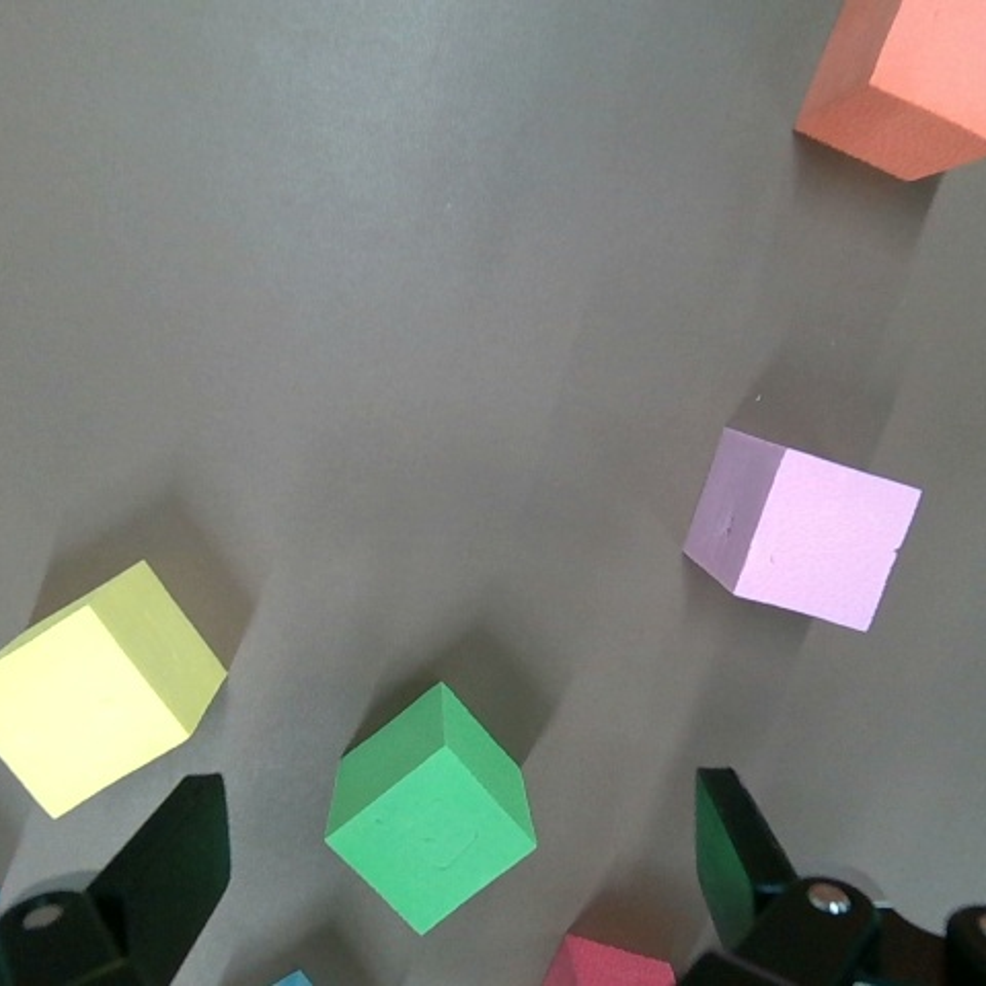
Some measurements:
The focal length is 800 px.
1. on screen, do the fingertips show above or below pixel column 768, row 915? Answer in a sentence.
In the 2D image, the fingertips are above pixel column 768, row 915.
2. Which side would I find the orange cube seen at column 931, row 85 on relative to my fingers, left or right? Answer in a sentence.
With the gripper as reference, the orange cube seen at column 931, row 85 sits to the right.
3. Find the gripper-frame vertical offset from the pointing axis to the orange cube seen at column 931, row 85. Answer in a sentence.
The gripper's vertical error to the orange cube seen at column 931, row 85, expressed in its own frame, is 19.1 centimeters up.
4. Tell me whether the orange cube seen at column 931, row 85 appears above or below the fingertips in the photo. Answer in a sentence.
In the photo, the orange cube seen at column 931, row 85 is above the fingertips.
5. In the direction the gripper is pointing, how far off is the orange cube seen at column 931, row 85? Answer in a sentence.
Along the tool axis, the orange cube seen at column 931, row 85 sits beyond the tool tip by 13.7 centimeters.
